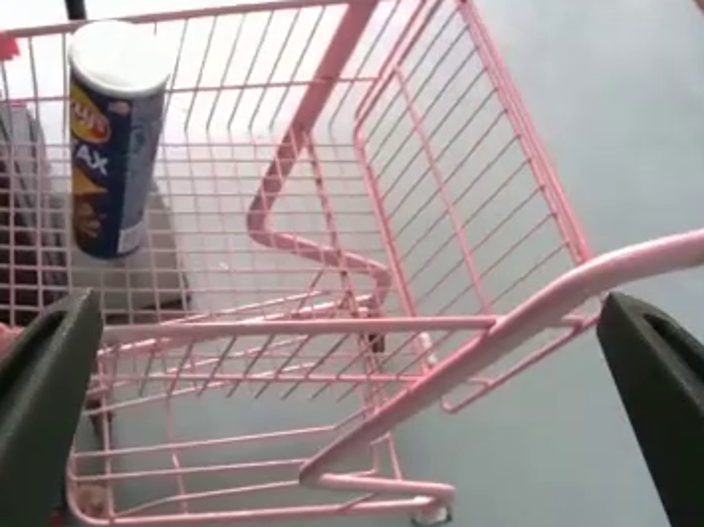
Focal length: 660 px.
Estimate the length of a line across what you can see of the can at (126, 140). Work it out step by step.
True span ≈ 6.7 cm
Edge pixels: (70, 140), (157, 140)
Span in pixels = 157 - 70 = 87 px
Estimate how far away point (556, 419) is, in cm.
132.3
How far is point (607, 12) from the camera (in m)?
1.973
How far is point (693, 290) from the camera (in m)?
1.544
